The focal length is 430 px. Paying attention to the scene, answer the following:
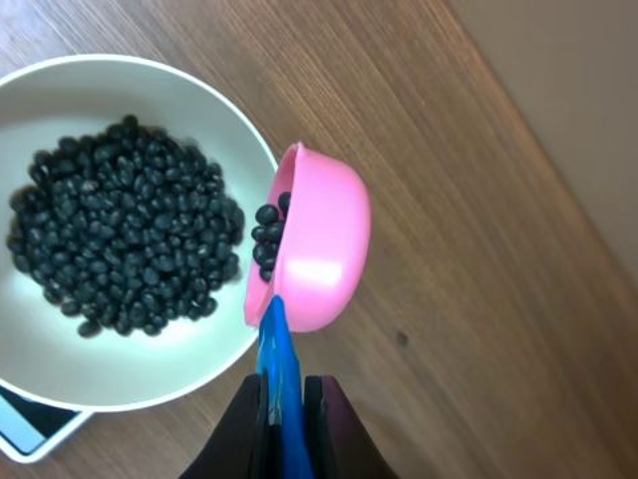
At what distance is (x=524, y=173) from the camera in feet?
1.336

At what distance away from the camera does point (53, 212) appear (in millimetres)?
232

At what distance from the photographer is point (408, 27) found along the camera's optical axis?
1.213 feet

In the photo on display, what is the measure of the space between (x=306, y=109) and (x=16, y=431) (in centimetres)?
29.4

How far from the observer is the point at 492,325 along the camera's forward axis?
39.3cm

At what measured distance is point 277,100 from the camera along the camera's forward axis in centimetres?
33.0

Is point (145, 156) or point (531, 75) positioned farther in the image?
point (531, 75)

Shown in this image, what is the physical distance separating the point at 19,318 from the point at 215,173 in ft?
0.435

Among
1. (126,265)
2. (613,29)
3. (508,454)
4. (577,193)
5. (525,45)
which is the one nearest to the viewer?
(126,265)

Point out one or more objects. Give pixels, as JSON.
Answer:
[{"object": "small pink plastic scoop", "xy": [319, 260]}]

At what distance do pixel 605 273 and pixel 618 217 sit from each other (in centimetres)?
6.2

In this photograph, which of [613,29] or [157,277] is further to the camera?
[613,29]

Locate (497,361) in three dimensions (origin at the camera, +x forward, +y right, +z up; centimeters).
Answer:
(39.4, 15.9, -10.9)

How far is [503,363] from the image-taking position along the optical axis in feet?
1.299

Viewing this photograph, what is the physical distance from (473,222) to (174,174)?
263mm

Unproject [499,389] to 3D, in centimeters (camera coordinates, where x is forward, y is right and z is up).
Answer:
(39.4, 16.1, -13.4)

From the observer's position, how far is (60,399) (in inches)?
7.34

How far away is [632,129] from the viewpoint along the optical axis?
34.4cm
